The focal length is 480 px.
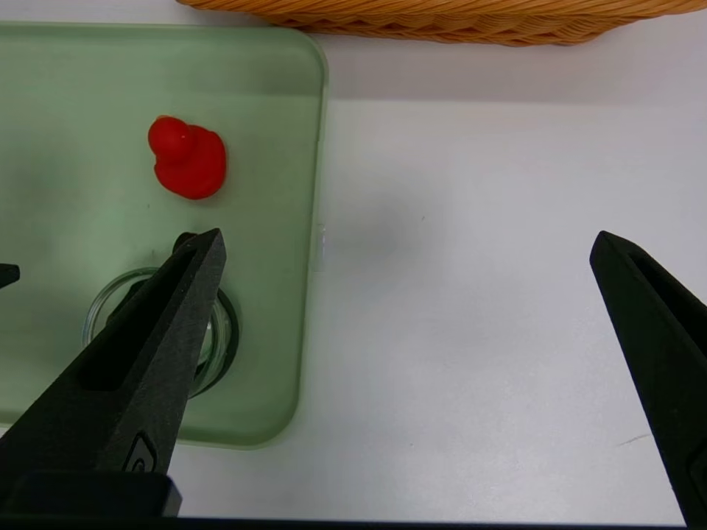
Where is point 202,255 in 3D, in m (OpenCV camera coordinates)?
(-0.033, -0.002, 0.107)

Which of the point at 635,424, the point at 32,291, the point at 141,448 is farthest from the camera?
the point at 32,291

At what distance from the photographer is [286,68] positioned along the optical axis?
0.325 m

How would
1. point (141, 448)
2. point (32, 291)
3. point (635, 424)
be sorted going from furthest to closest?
point (32, 291) > point (635, 424) > point (141, 448)

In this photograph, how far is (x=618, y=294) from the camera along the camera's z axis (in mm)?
97

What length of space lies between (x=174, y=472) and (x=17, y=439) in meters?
0.266

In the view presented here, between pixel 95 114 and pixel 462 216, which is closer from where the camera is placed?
pixel 462 216

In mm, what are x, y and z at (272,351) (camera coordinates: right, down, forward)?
(-51, 55, 302)

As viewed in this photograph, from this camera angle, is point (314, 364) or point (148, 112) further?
point (148, 112)

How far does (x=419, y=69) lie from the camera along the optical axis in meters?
0.319

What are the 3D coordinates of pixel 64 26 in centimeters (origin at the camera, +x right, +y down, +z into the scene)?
(-20.2, -16.7, 33.7)

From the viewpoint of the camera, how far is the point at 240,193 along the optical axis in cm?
31.7

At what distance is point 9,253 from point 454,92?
31.7cm

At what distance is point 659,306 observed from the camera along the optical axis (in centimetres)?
8.3

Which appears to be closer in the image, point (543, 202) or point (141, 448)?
point (141, 448)

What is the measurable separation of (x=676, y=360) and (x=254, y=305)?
0.257 metres

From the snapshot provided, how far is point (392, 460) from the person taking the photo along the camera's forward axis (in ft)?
0.945

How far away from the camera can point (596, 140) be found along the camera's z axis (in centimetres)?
30.3

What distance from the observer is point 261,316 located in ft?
1.001

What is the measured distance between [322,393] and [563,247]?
0.176 meters

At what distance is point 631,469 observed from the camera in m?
0.275

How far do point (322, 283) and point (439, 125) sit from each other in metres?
0.129

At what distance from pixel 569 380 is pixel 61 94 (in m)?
0.388
